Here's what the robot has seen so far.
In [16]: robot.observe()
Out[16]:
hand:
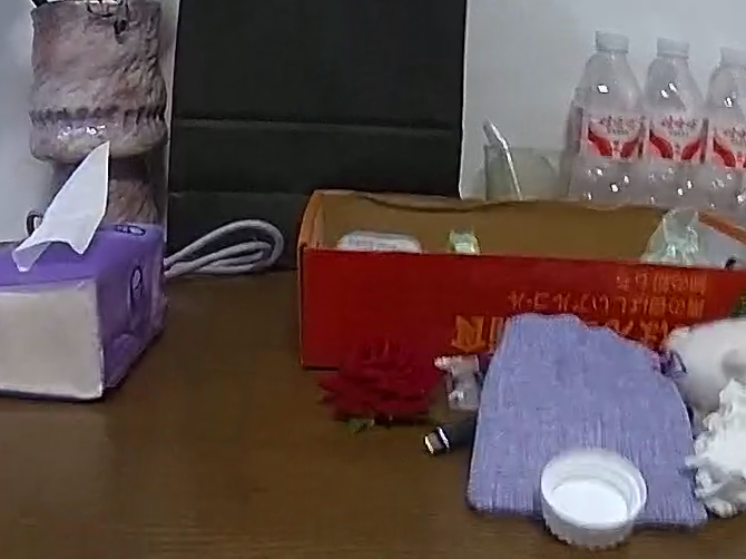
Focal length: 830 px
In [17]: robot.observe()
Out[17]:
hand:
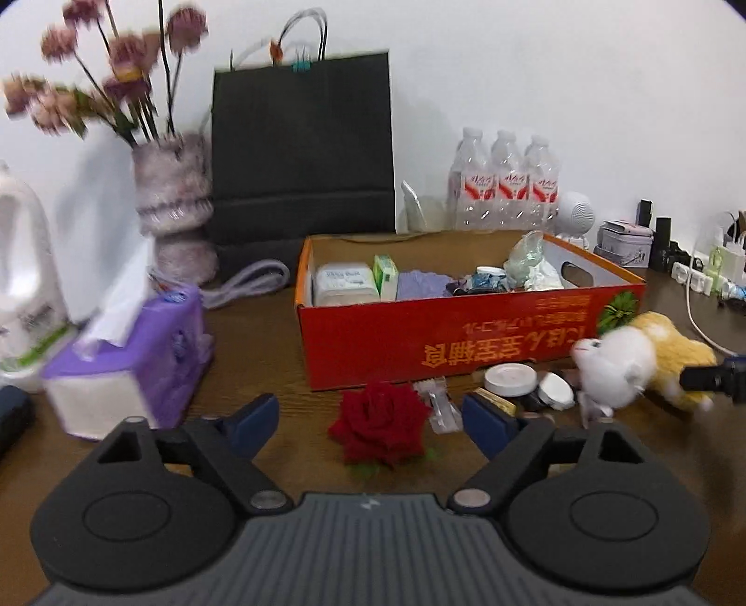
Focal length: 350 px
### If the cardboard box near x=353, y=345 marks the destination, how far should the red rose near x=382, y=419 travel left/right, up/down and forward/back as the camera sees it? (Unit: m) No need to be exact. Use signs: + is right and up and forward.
(-0.02, 0.04, 0.05)

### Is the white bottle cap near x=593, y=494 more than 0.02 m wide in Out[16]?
yes

